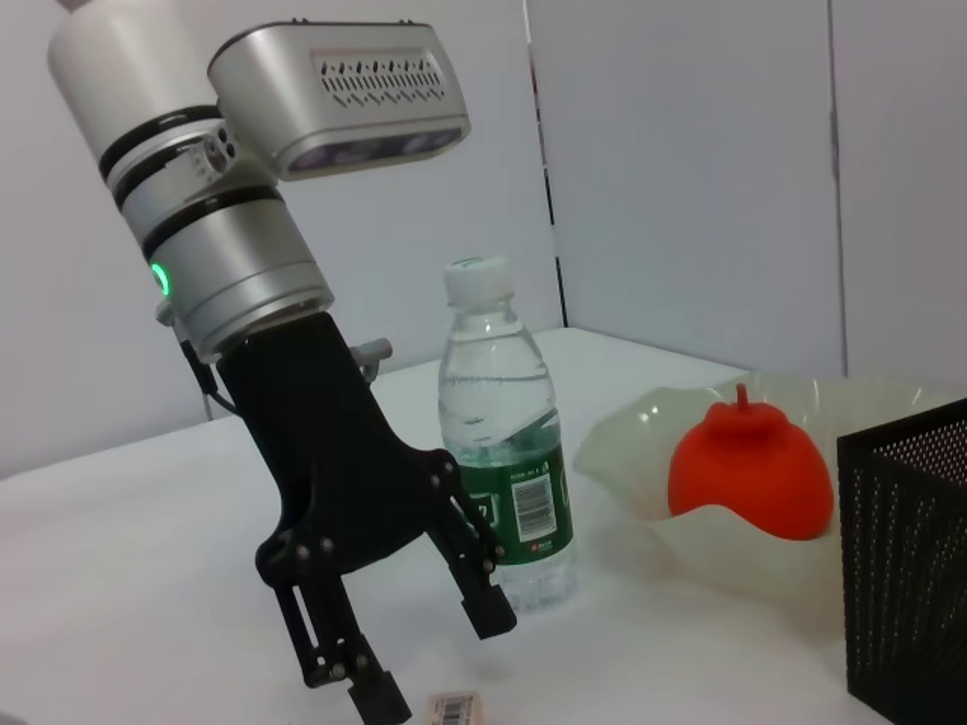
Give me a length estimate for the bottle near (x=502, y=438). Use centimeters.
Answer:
17.9 cm
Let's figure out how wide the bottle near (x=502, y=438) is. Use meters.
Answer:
0.058 m
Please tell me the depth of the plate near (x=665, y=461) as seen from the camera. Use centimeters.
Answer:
55.5 cm
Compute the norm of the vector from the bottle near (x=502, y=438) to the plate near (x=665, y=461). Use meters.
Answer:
0.156 m
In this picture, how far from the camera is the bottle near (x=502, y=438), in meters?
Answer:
0.438 m
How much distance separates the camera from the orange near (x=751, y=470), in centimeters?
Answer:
48.0 cm
